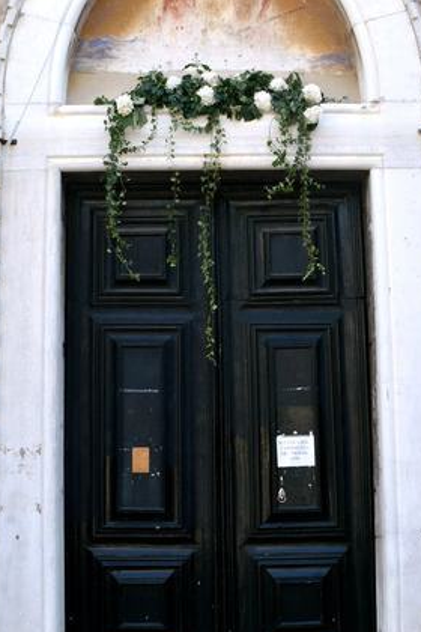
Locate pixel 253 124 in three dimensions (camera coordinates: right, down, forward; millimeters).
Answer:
(282, -1267, 5338)

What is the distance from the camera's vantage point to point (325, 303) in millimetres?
5521

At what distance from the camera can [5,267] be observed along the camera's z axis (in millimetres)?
5129

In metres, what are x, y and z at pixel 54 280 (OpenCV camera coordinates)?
(-1.01, -0.23, 5.17)

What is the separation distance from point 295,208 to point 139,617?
292cm

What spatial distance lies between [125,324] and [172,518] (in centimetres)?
132

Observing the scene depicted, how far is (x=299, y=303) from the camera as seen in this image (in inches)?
217

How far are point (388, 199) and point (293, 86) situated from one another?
0.97 meters

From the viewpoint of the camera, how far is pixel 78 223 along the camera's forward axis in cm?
551

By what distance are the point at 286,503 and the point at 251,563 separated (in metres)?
0.45

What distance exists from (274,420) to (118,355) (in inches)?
44.7

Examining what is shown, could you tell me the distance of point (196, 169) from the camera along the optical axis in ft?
17.5

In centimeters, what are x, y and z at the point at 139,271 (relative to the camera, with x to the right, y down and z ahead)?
(-49, -30, 548)

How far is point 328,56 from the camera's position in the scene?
19.0 feet

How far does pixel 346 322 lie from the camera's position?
552cm

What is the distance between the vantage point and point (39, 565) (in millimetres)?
4956

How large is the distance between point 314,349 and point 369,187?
1.15m

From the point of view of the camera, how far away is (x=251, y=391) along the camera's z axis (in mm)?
5439
